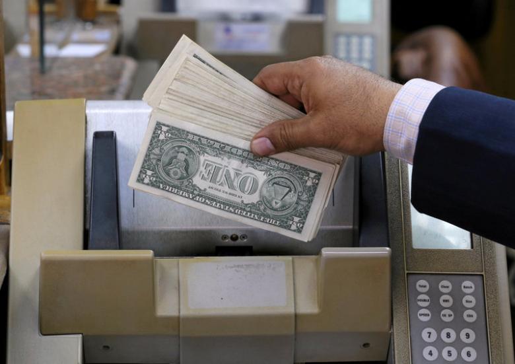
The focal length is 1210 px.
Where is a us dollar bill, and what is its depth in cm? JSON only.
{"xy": [226, 177], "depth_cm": 98.4}
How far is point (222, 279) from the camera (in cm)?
97.1
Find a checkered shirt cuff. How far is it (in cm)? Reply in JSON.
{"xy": [407, 117], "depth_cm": 94.4}
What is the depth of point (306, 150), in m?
0.986
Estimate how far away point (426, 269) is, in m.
1.018
